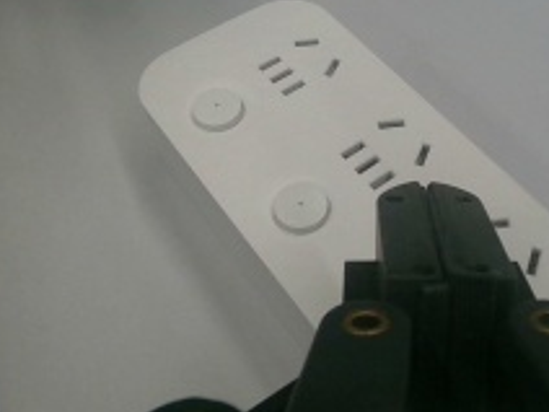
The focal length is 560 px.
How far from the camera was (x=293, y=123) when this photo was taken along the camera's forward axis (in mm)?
167

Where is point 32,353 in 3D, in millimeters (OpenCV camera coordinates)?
(-68, 42, 174)

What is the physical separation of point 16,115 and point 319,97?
4.70 inches

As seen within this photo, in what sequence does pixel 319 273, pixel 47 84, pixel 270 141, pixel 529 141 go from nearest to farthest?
pixel 319 273
pixel 270 141
pixel 529 141
pixel 47 84

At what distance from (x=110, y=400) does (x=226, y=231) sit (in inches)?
2.19

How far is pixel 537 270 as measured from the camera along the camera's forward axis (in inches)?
5.27

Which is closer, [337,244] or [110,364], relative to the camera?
[337,244]

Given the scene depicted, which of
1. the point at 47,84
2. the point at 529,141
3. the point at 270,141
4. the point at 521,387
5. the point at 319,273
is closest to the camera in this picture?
the point at 521,387

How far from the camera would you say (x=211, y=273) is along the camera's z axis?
7.08 inches

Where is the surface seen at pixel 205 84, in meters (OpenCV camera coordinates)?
(-0.020, -0.038, 0.178)

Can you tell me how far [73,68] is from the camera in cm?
23.2

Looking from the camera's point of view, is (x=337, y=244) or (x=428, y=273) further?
(x=337, y=244)

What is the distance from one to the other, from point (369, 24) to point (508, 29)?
58 millimetres

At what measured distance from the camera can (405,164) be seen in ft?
0.509

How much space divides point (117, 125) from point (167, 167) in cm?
2.8

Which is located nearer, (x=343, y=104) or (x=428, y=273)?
(x=428, y=273)

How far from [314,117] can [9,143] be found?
116 mm

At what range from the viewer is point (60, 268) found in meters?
0.188

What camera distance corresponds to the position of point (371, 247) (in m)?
0.143

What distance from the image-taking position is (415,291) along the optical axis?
0.073 meters

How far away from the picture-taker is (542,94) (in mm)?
201

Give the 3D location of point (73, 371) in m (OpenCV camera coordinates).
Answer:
(-0.055, 0.047, 0.170)
